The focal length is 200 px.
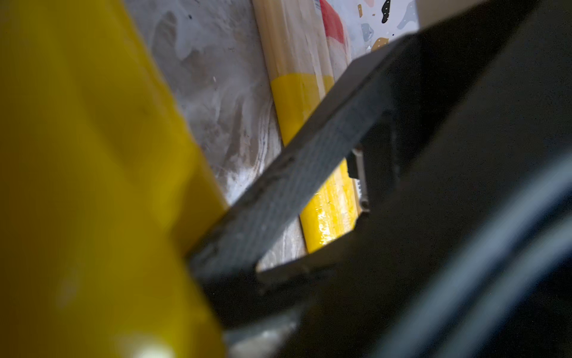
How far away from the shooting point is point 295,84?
15.0cm

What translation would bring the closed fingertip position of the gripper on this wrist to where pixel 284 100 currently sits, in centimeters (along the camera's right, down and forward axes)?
(0.2, -11.3, 5.8)

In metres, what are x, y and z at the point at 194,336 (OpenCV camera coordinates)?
(-0.015, 0.023, 0.034)

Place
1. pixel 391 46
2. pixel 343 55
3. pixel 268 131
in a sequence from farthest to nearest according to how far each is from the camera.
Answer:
pixel 343 55
pixel 268 131
pixel 391 46

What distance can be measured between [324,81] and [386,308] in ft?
0.60

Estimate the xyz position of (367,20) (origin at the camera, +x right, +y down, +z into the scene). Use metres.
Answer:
(0.212, -0.390, 0.499)

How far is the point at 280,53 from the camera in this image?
5.83 inches

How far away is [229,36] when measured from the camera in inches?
5.12

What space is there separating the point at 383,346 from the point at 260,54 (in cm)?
17.6

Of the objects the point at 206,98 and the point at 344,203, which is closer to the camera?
the point at 206,98

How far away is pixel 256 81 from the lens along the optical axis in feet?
0.48

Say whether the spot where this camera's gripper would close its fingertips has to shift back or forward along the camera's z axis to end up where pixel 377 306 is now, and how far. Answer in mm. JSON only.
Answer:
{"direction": "back", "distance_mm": 71}

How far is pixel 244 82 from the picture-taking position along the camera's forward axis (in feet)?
0.45

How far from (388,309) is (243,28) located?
0.17 metres

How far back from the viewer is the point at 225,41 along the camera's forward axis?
127mm

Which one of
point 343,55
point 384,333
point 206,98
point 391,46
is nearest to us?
point 384,333

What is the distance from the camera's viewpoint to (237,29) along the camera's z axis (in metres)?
0.14

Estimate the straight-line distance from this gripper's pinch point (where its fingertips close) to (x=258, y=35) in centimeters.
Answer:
17.4

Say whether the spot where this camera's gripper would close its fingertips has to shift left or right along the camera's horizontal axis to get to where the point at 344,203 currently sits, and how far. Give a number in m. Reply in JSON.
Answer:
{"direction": "right", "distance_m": 0.058}

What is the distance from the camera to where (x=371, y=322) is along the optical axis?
2.2cm

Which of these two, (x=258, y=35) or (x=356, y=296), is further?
(x=258, y=35)

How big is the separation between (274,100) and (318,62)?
0.169ft

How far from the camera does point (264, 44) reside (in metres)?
0.15

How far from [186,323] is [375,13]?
2.171 feet

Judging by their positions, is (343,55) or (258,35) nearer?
(258,35)

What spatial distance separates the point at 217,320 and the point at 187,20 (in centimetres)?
13.4

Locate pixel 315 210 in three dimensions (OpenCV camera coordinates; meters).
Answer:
(0.027, 0.017, 0.165)
